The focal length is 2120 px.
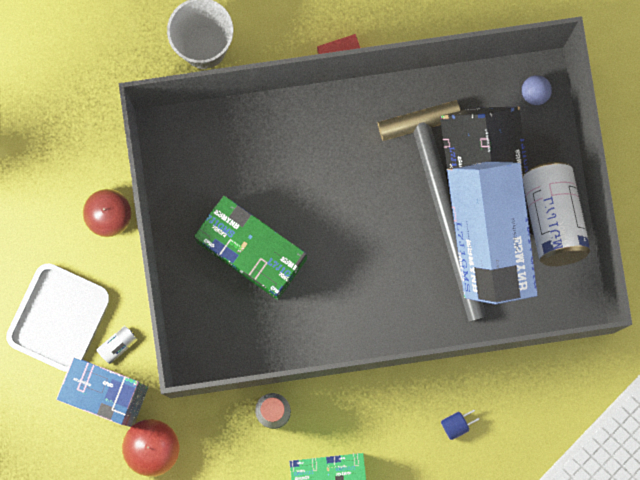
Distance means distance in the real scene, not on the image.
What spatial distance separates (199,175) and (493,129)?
16.20 inches

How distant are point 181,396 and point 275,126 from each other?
1.266 feet

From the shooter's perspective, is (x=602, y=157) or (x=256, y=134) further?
(x=256, y=134)

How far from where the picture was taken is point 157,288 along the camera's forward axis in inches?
110.13

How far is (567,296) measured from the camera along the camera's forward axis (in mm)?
2841

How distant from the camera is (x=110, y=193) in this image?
2.808 meters

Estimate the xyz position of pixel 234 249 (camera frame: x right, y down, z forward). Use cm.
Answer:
(-11.2, 1.2, 276.3)

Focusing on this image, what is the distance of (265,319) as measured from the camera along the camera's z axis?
283.7 cm

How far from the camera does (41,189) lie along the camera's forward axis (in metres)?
2.859

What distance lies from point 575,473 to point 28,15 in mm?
963

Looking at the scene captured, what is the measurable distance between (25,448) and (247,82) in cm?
57.0

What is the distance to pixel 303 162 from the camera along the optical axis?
286.1cm

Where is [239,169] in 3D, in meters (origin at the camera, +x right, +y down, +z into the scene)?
(-0.109, -0.095, 2.859)

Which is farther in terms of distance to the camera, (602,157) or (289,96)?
(289,96)

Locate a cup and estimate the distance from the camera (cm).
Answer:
[200, 32], 287.9 cm

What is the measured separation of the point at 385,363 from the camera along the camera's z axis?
273.5cm

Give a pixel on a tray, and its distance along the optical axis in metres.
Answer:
(58, 317), 2.837 metres

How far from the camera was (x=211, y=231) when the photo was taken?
2.766 metres
